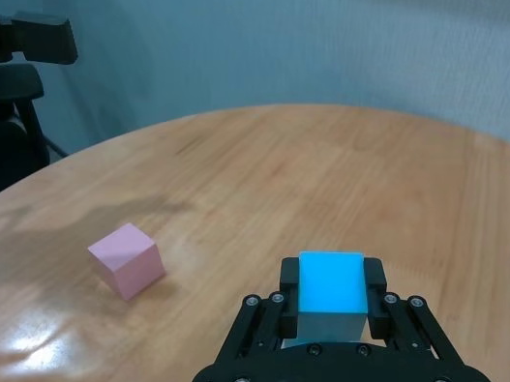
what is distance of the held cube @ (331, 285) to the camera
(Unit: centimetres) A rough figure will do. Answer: ~15 cm
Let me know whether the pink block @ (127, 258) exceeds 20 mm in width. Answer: Yes
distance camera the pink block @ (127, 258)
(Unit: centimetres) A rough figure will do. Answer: ~23 cm
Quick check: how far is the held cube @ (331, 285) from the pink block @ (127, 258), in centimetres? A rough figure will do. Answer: ~14 cm
